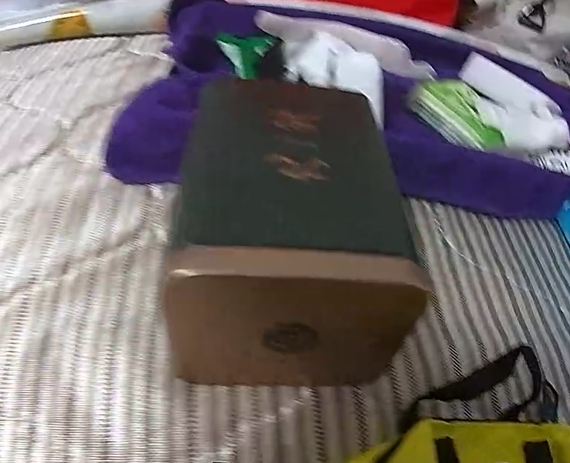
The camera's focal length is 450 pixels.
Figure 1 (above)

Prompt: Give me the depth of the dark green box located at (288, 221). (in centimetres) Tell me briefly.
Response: About 13 cm.

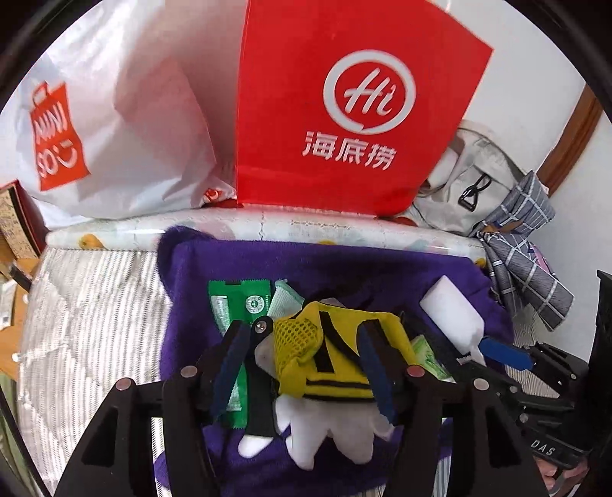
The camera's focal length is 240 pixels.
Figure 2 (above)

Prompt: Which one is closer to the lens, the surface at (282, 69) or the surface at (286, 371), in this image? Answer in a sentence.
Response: The surface at (286, 371) is in front.

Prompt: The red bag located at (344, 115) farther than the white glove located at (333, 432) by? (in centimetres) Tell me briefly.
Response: Looks like 6 cm.

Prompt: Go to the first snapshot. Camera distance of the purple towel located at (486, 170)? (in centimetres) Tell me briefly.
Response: Estimated at 24 cm.

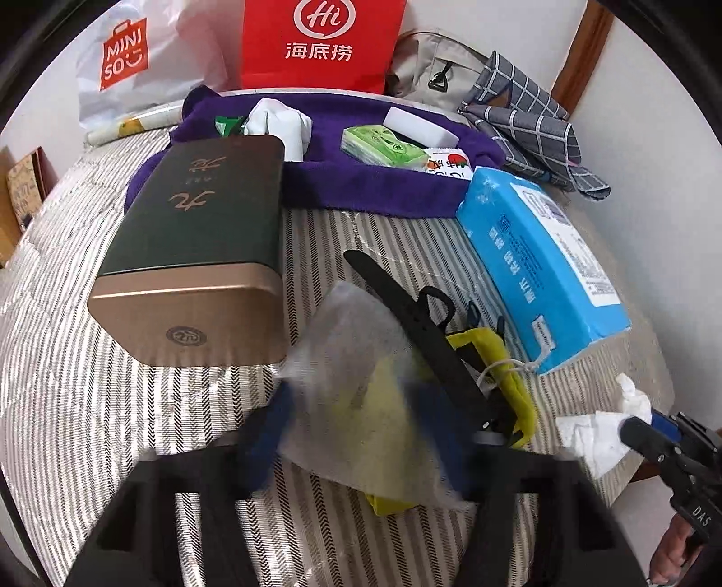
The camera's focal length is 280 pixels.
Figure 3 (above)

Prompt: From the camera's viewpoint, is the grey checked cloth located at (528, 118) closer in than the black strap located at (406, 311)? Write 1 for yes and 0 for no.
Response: 0

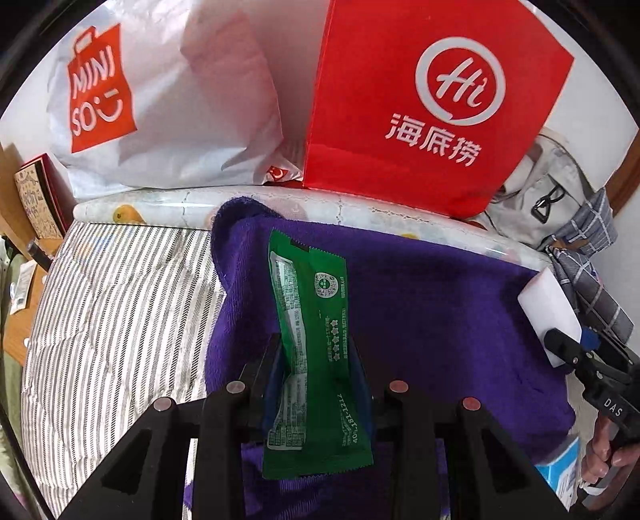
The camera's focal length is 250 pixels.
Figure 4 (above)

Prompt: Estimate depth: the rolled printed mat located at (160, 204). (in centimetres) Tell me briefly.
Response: Around 17 cm.

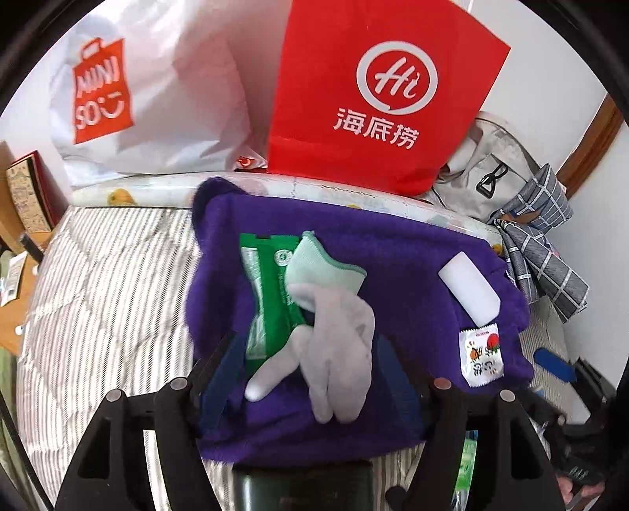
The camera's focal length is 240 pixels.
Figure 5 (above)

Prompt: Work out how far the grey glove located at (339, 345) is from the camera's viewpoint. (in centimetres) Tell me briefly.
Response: Looks like 14 cm.

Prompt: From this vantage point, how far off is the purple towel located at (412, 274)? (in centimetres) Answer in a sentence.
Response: It's about 24 cm away.

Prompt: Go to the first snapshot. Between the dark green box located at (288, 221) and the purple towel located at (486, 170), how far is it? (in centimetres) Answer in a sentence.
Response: My estimate is 16 cm.

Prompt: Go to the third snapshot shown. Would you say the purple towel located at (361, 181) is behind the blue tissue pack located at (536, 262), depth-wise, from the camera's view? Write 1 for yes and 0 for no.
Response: 1

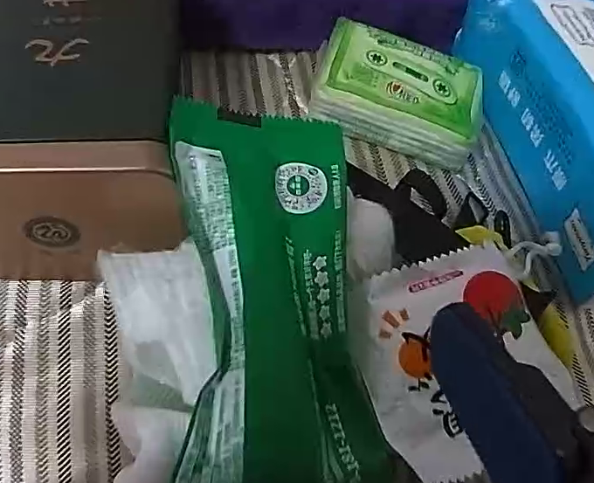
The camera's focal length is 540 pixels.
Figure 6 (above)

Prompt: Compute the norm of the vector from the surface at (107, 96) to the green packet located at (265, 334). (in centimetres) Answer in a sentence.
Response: My estimate is 8 cm.

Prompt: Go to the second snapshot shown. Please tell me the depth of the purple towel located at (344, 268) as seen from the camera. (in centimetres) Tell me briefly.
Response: 22 cm or so.

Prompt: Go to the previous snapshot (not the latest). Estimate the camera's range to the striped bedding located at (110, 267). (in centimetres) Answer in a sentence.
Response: It's roughly 18 cm from the lens.

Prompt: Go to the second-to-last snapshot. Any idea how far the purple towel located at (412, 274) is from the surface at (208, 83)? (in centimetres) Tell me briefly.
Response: 27 cm

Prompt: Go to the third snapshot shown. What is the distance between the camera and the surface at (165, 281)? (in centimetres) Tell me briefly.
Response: About 7 cm.

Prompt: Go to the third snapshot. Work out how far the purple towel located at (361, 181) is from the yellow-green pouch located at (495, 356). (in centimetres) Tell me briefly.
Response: About 14 cm, straight-line.

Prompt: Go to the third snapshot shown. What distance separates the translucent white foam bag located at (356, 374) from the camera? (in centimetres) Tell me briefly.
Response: Approximately 12 cm.

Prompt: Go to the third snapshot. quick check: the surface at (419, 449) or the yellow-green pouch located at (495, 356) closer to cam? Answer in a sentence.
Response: I'd say the surface at (419, 449).

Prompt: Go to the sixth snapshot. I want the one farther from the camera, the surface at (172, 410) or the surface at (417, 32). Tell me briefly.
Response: The surface at (417, 32), by depth.

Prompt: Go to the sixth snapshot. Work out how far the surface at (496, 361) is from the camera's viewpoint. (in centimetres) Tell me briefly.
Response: Approximately 9 cm.

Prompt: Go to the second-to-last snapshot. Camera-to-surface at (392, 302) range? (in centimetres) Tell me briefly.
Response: 22 cm or so.

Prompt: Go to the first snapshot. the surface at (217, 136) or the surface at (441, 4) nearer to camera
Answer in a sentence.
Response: That's the surface at (217, 136).

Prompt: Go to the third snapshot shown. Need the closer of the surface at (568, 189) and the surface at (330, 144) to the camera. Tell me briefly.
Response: The surface at (330, 144), by the look of it.

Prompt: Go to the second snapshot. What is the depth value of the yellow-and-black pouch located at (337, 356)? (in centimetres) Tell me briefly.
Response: Close to 14 cm.

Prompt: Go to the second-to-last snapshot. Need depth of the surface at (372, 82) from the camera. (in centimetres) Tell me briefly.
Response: Approximately 17 cm.

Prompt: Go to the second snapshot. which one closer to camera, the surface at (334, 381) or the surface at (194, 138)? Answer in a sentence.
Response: That would be the surface at (334, 381).

